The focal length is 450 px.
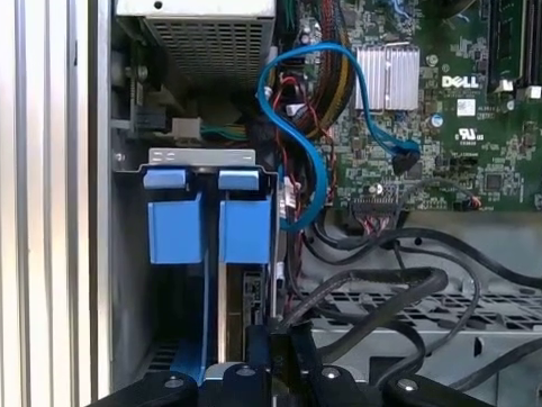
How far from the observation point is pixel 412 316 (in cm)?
27.6

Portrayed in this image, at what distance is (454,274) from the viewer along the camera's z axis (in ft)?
1.12

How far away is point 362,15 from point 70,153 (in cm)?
23.7

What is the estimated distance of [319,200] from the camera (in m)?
0.22

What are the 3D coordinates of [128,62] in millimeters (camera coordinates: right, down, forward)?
(-64, -63, 195)

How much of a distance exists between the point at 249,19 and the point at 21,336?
299mm

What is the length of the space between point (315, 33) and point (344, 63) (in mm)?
53

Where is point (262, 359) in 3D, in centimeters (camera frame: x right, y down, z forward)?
(-0.2, 4.2, 12.1)

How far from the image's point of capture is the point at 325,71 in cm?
25.7

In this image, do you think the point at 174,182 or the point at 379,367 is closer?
the point at 174,182

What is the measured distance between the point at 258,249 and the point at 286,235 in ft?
0.25

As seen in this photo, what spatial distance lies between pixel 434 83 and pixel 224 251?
8.71 inches

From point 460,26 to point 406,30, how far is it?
39 mm

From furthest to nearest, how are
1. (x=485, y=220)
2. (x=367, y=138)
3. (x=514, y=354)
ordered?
1. (x=485, y=220)
2. (x=367, y=138)
3. (x=514, y=354)

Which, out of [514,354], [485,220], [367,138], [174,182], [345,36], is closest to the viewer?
[174,182]

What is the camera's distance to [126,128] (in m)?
0.19

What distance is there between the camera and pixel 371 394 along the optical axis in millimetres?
104

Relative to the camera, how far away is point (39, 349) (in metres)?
0.33

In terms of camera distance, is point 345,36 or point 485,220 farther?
point 485,220

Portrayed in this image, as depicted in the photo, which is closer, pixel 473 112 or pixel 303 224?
pixel 303 224

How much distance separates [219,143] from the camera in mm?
261

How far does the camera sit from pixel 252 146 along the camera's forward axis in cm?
26.5

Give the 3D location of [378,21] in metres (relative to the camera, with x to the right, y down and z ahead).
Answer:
(0.075, -0.127, 0.318)
